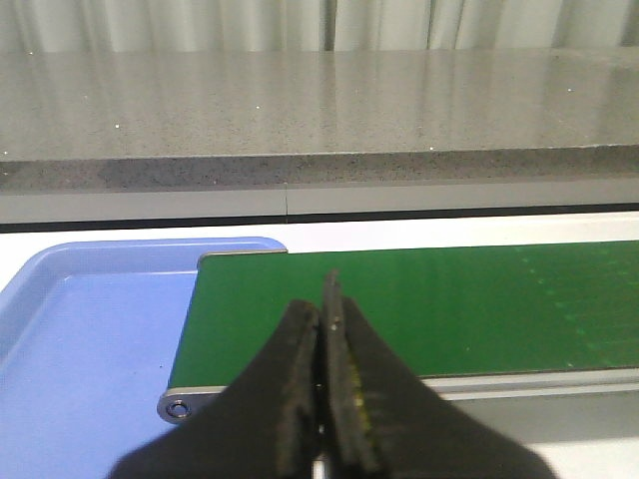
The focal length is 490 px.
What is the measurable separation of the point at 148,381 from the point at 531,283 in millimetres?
307

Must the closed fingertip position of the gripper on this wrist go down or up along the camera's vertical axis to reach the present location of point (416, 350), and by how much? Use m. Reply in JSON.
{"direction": "down", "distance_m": 0.054}

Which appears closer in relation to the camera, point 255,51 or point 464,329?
point 464,329

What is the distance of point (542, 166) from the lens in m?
0.589

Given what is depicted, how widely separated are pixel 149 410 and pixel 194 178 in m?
0.273

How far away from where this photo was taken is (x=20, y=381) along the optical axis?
15.03 inches

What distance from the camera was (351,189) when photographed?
58.6 cm

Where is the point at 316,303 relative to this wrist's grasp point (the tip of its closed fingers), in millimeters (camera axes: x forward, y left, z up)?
(252, 3, -30)

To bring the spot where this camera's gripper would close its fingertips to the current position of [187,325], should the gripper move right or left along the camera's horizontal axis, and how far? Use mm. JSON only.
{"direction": "left", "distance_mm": 93}

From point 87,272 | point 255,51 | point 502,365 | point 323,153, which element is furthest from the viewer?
point 255,51

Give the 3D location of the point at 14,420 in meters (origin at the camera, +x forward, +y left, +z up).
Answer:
(0.352, 0.217, -0.143)

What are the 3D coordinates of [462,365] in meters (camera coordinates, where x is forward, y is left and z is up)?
(0.317, -0.091, -0.094)

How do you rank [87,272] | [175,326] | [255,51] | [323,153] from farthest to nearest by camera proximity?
[255,51] → [323,153] → [87,272] → [175,326]

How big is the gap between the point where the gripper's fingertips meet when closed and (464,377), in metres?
0.224

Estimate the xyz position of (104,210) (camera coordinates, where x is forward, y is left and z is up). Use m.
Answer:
(0.575, 0.250, 0.011)

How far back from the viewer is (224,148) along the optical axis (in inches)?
22.35

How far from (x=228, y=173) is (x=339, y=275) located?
22.4 centimetres

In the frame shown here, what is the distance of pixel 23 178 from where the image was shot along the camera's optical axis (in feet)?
1.787

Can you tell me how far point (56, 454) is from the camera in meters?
0.330

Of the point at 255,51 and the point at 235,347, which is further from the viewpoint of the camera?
the point at 255,51

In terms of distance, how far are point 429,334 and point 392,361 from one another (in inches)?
10.69

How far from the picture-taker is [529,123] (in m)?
0.651

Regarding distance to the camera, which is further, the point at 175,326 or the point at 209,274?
the point at 175,326

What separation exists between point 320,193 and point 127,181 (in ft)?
0.722

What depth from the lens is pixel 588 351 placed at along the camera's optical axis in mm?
325

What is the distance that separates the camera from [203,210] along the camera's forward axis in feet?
1.924

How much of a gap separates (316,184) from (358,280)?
0.210 metres
